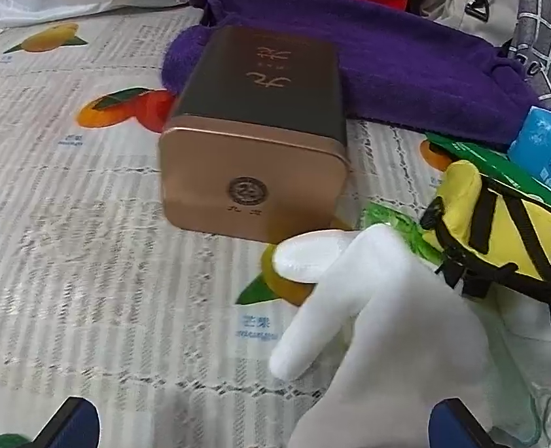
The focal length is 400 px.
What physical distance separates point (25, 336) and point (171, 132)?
10.9cm

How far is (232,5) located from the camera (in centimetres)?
38.2

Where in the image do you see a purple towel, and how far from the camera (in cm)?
(377, 62), 36.2 cm

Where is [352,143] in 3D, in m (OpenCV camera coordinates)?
(0.053, -0.057, 0.273)

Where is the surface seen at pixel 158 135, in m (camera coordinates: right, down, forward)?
(-0.073, -0.058, 0.245)

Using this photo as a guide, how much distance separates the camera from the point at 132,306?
0.548 feet

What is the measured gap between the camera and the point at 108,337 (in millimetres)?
155

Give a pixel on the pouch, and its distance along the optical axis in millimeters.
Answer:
[514,232], 176 millimeters

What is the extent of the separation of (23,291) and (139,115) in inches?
5.65

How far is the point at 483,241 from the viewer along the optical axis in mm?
168

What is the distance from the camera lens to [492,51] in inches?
15.66

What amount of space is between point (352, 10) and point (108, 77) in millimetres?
282

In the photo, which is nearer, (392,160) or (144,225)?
(144,225)

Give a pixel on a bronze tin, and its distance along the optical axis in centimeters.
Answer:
(256, 141), 15.9 centimeters

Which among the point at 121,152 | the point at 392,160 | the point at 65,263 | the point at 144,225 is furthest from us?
the point at 392,160

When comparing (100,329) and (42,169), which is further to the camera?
(42,169)

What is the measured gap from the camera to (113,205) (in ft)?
0.669

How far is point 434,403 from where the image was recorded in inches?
5.09

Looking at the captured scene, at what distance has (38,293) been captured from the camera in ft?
0.533

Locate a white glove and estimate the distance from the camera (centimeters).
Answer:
(377, 331), 13.1 centimeters

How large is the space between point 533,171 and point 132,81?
32.0cm
